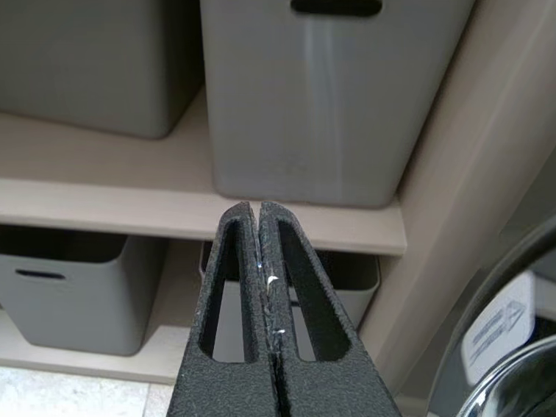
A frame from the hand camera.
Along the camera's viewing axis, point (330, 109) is 52.1 cm out.
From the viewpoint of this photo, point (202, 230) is 58.9 cm away.
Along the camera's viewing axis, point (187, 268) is 104.5 cm out.
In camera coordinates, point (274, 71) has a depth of 48.9 cm.
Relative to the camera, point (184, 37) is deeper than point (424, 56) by 18.7 cm.
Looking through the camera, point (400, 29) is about 45.8 cm away.
